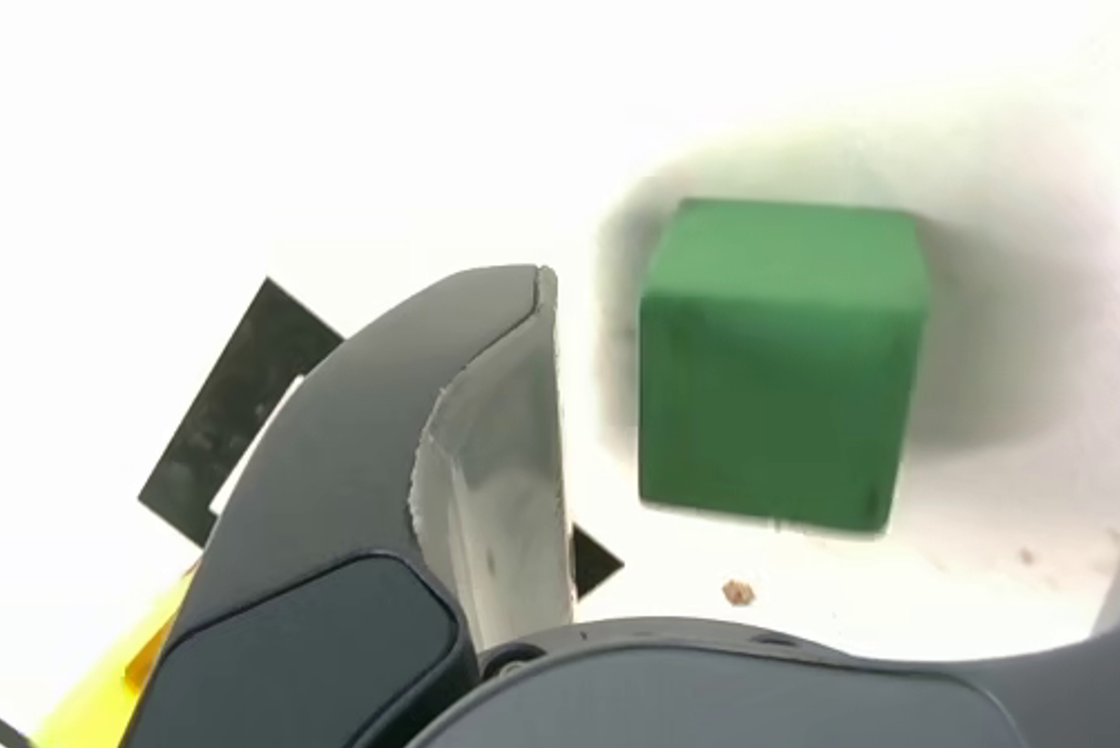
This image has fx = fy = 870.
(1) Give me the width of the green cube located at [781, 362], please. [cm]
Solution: The real-world width of the green cube located at [781, 362] is close to 4.0 centimetres.
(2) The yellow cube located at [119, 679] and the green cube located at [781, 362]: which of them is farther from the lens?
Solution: Of the yellow cube located at [119, 679] and the green cube located at [781, 362], the more remote from the camera is the yellow cube.
